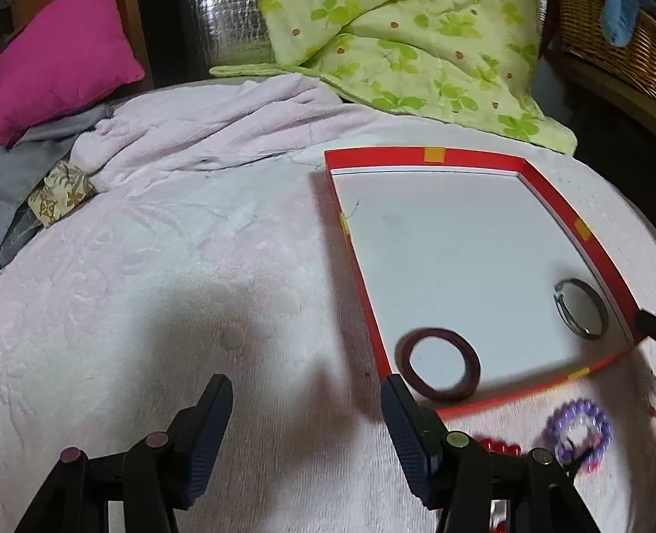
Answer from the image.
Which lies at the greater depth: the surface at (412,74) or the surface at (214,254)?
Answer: The surface at (412,74).
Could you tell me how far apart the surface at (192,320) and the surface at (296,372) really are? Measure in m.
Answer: 0.084 meters.
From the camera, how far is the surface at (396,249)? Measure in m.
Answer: 0.239 meters.
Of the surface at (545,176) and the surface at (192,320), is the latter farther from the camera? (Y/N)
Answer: N.
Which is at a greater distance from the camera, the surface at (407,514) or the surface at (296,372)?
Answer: The surface at (296,372).
